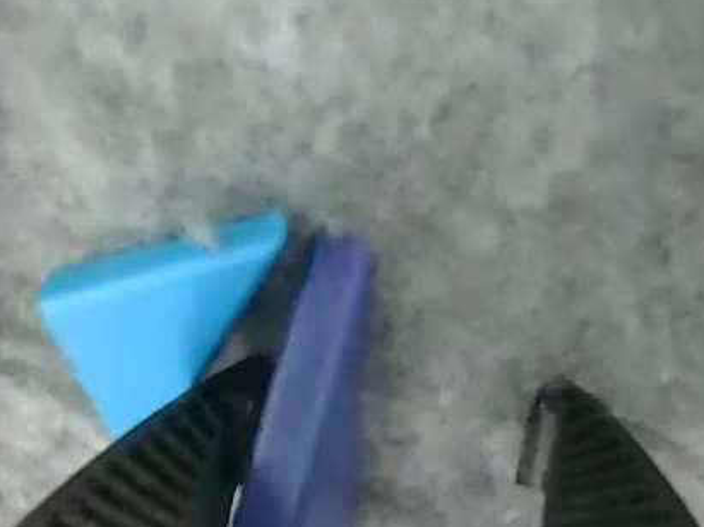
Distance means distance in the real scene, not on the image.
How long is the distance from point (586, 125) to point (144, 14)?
2.16 inches

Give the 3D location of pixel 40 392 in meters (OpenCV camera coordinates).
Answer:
(-0.048, 0.020, 0.118)

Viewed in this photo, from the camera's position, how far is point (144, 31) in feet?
0.30

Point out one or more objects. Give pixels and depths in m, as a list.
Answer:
- light blue triangle [158,312]: 0.104 m

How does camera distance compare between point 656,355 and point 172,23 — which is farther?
point 656,355

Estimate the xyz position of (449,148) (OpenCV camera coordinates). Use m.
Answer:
(0.012, -0.015, 0.098)

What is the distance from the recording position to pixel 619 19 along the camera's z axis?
0.09 metres

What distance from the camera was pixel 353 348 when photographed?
107 mm

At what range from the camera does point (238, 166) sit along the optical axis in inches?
3.93

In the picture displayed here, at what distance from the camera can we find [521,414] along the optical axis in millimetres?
119

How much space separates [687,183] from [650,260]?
0.038ft

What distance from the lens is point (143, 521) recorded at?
0.09 metres

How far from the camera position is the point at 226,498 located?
0.11m

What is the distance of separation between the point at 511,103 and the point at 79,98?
0.05 metres

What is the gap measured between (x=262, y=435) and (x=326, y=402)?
1.0 centimetres

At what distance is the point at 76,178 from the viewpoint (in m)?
0.10

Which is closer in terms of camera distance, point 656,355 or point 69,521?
point 69,521

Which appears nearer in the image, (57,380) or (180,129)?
(180,129)
